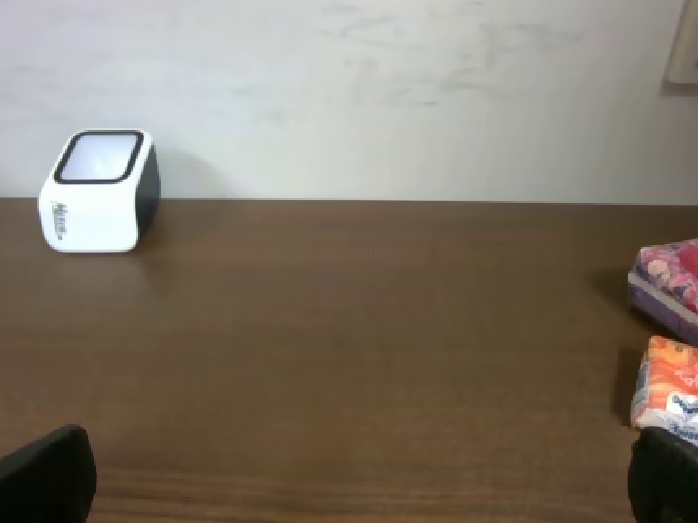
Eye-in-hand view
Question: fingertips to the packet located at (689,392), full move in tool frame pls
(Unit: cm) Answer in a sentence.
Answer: Move the gripper 20.5 cm right, 13.5 cm down and 19.0 cm forward.

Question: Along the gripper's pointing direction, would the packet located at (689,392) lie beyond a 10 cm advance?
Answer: Yep.

